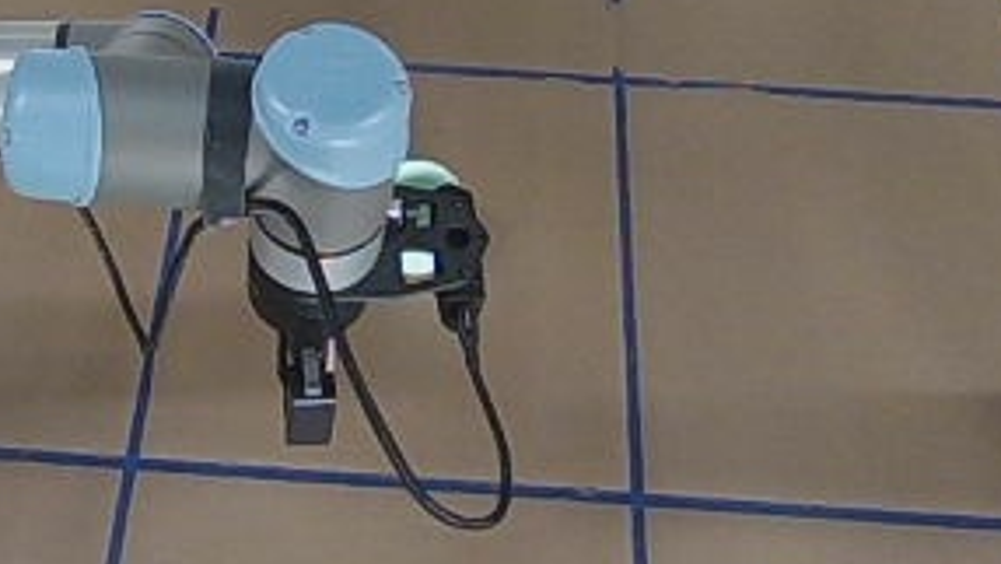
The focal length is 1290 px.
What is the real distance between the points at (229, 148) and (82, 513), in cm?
51.6
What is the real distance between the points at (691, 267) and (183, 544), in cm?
48.2
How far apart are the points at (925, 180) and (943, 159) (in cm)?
3.1
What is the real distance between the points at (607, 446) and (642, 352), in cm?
9.0
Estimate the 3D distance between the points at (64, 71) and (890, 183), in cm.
83.6
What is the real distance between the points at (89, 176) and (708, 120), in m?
0.753
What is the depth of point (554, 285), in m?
1.117
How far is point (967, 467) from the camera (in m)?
1.021
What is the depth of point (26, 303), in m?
1.103
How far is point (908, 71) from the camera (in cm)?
124.5
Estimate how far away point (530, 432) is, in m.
1.035
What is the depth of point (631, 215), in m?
1.152
